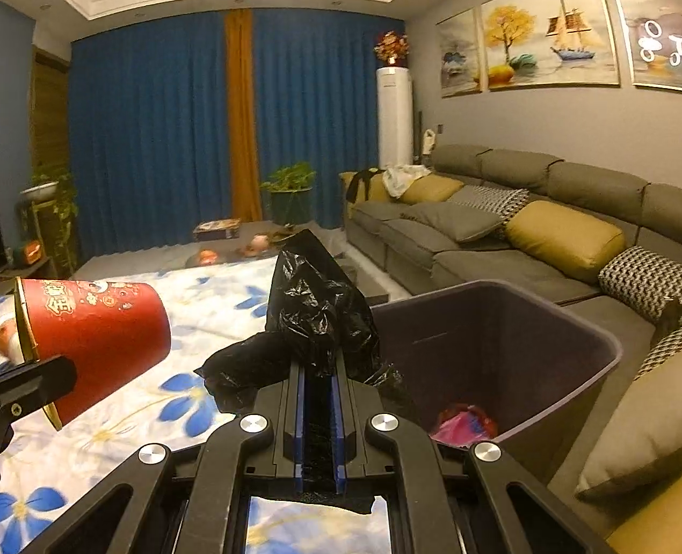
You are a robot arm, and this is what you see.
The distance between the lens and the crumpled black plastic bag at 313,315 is 10.8 cm.
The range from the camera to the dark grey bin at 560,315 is 30.2 cm.
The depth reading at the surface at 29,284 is 10.4 cm.
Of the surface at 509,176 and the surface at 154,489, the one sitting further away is the surface at 509,176.
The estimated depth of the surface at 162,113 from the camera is 255.1 cm.
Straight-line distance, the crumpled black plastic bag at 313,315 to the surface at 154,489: 7.2 cm.
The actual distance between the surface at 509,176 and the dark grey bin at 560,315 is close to 191.8 cm.
